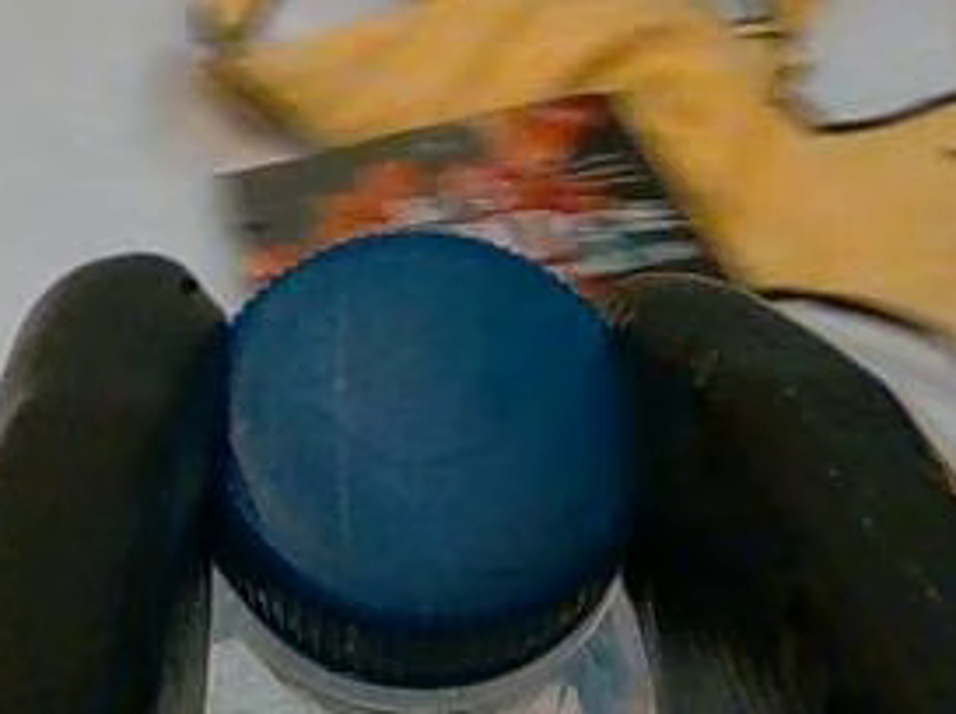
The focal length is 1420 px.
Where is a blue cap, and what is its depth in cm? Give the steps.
Location: (425, 446)
Endpoints: (427, 232), (427, 687)
Apparent span = 687 - 232 = 455 px
True span ≈ 3.0 cm
Depth = focal length × true span / apparent span = 1420 × 3.0 / 455 = 9.4 cm
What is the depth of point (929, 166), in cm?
43.8
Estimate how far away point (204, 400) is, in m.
0.087
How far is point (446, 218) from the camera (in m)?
0.448
